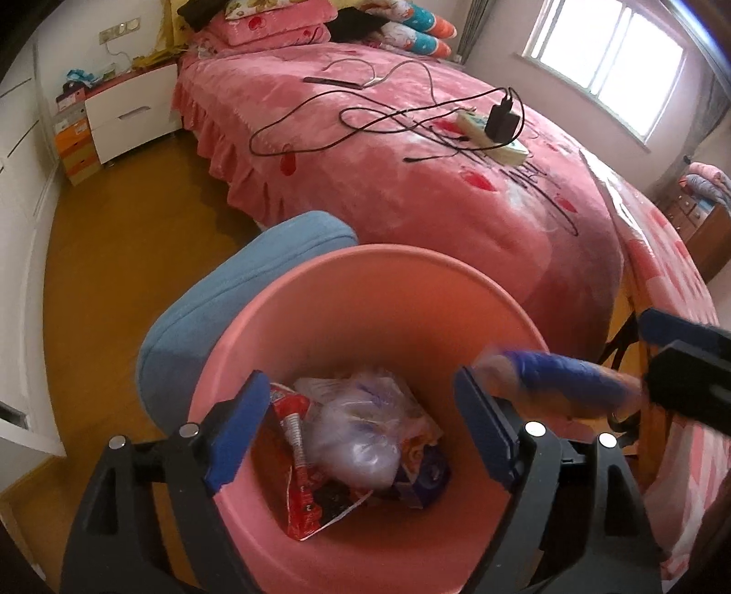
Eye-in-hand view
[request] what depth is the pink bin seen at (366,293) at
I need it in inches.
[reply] about 7.4 inches
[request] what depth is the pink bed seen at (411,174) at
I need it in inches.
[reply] about 11.9 inches
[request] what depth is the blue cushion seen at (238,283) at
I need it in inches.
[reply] about 7.1 inches
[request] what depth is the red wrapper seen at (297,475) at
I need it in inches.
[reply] about 5.5 inches
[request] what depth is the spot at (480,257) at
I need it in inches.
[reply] about 10.4 inches
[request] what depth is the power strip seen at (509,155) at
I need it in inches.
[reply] about 16.1 inches
